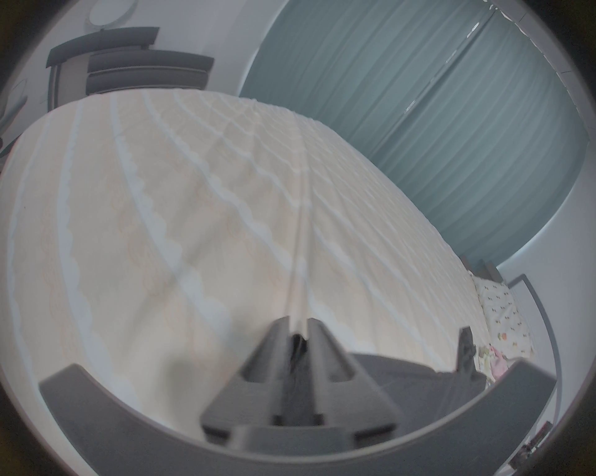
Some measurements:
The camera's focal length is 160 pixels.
Q1. distance camera the surface at 230,350
A1. approx. 0.083 meters

Q2. i need the depth for the surface at 359,341
A2. approx. 0.131 meters

Q3. Between the surface at 297,282 and the surface at 256,183, what's closest to the camera?
A3. the surface at 297,282

Q4. Compare the depth of the surface at 347,148 and the surface at 259,136; which is closer to the camera?
A4. the surface at 259,136

Q5. How much distance lies between the surface at 259,136 and the surface at 256,183, point to point?
A5. approx. 0.178 meters

Q6. The surface at 261,296 — depth?
A6. approx. 0.116 meters

